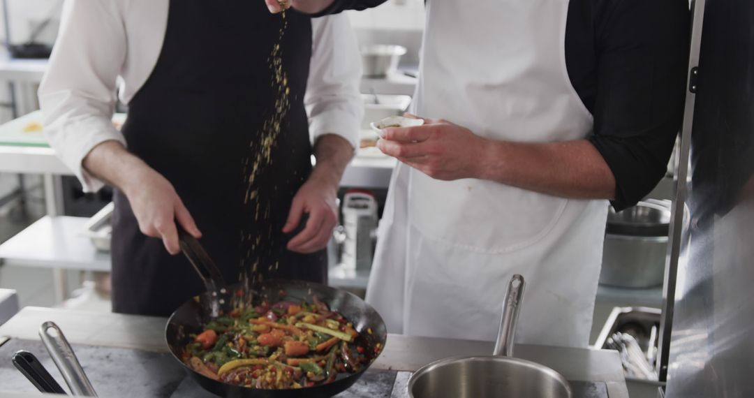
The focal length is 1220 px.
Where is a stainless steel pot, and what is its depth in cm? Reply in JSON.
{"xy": [635, 246], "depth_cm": 277.0}
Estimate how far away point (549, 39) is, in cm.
187.7
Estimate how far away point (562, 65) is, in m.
1.884
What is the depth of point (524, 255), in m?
1.990
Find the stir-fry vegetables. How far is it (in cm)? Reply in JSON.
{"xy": [278, 346], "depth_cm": 181.7}
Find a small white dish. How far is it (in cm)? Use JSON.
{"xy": [394, 123], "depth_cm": 187.7}
